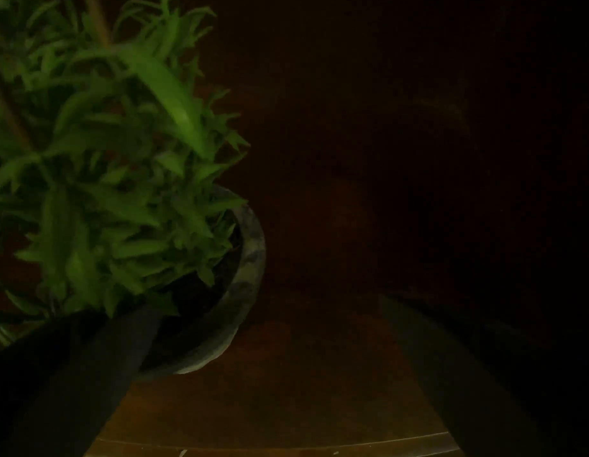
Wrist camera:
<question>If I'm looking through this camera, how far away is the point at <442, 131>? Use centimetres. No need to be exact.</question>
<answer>Maybe 29 cm.</answer>
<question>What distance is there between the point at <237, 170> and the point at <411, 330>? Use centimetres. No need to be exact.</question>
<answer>About 18 cm.</answer>
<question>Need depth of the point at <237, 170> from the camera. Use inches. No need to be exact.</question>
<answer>Approximately 9 in.</answer>
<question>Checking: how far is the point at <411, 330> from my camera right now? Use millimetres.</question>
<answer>The point at <411, 330> sits about 97 mm away.</answer>
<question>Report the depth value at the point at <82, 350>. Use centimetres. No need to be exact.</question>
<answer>That's 6 cm.</answer>
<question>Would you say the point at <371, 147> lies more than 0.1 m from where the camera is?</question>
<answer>Yes.</answer>
